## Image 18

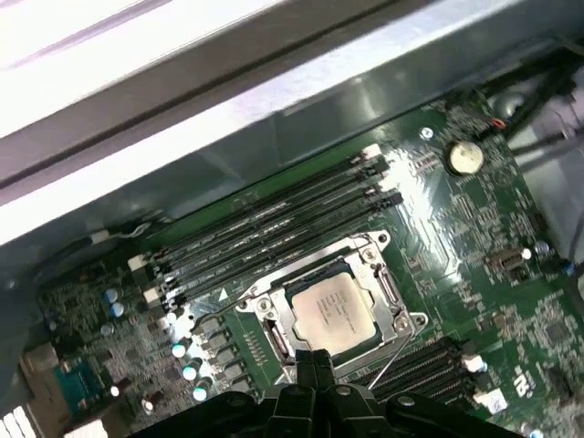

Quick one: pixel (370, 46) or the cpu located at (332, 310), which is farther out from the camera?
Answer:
Between the cpu located at (332, 310) and pixel (370, 46), the object deeper in the scene is the cpu located at (332, 310).
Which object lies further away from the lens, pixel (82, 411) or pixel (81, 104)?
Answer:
Ranking pixel (82, 411) and pixel (81, 104) by depth, the farther comes out as pixel (82, 411).
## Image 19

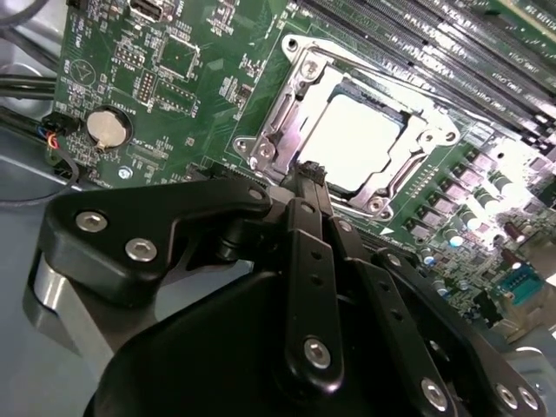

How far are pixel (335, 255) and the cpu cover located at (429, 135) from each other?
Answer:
The direct distance between pixel (335, 255) and the cpu cover located at (429, 135) works out to 10.1cm.
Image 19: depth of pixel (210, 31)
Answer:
The estimated depth of pixel (210, 31) from the camera is 15.6cm.
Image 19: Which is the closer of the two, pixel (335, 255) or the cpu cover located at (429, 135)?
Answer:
Between pixel (335, 255) and the cpu cover located at (429, 135), the one that comes first in depth is pixel (335, 255).
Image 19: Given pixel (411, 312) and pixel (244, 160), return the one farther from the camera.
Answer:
Of pixel (411, 312) and pixel (244, 160), the one sitting further away is pixel (244, 160).
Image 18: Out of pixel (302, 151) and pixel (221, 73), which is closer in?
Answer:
Comparing pixel (302, 151) with pixel (221, 73), the nearer to the camera is pixel (221, 73).
